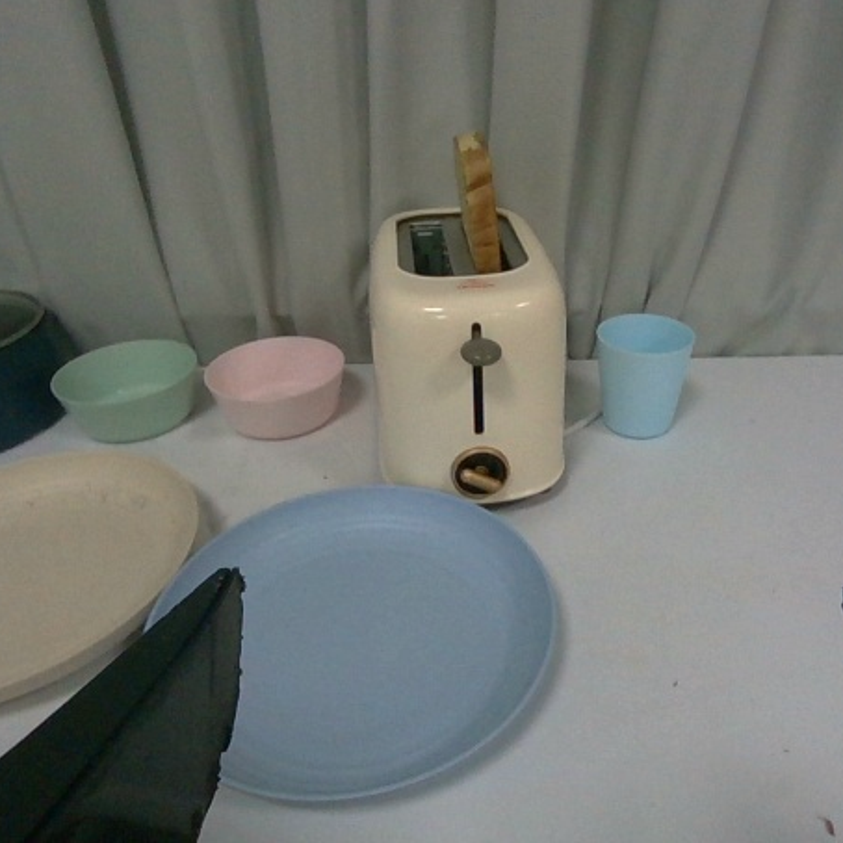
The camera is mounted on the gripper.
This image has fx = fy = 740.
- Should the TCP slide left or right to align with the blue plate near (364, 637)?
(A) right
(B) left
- B
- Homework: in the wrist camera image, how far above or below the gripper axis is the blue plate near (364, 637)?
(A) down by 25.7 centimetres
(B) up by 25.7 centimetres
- A
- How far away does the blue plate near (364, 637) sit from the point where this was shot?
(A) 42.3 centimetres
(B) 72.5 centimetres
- A
